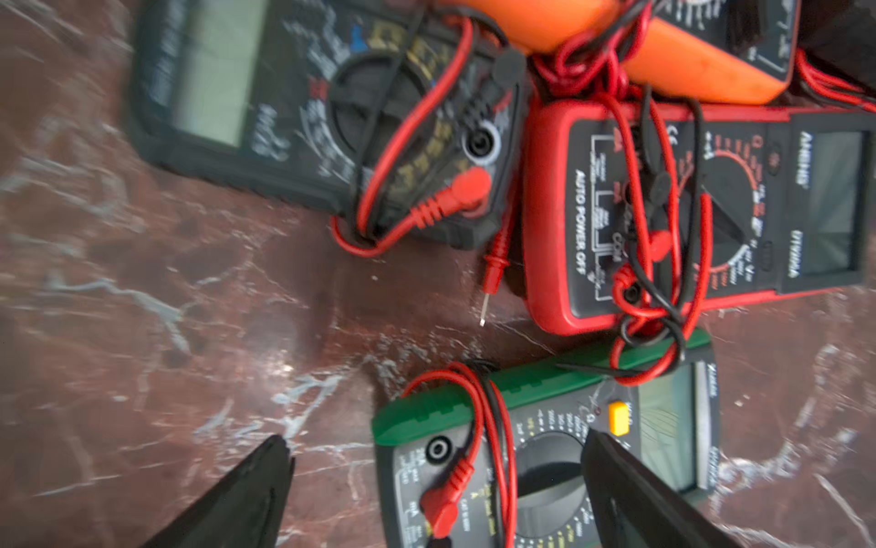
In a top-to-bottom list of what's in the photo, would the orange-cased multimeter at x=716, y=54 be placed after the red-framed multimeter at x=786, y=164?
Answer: No
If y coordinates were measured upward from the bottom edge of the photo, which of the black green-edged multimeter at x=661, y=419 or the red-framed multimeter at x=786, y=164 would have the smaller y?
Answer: The black green-edged multimeter
